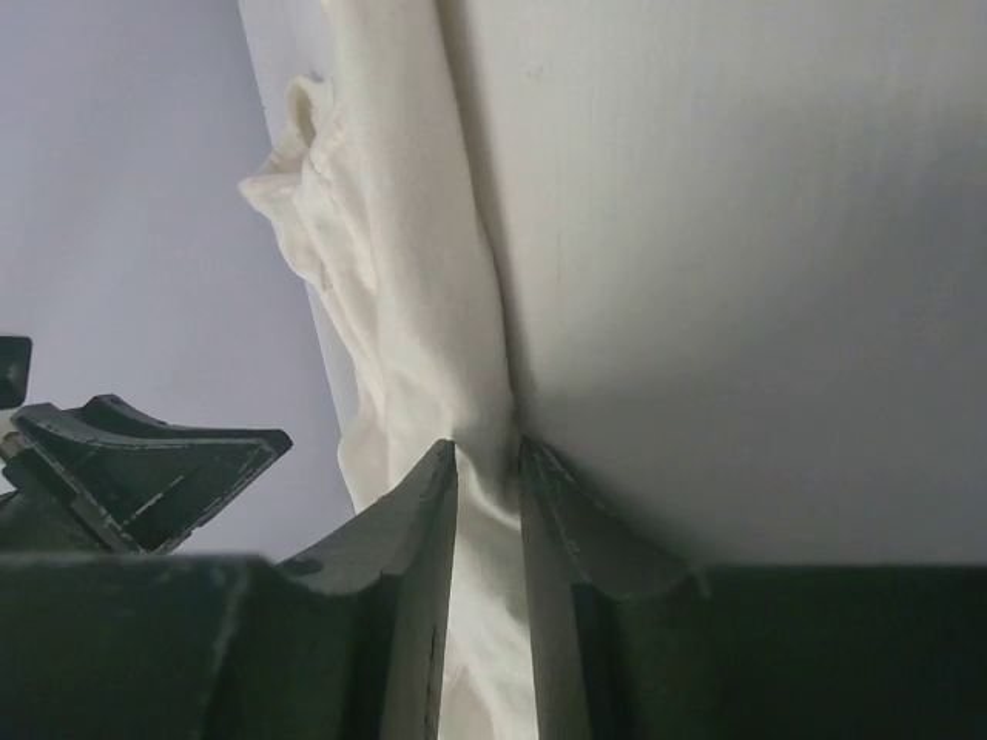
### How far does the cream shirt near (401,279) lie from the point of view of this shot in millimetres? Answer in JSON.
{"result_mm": 150}

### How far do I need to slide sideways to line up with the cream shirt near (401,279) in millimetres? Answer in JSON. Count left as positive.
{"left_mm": 22}

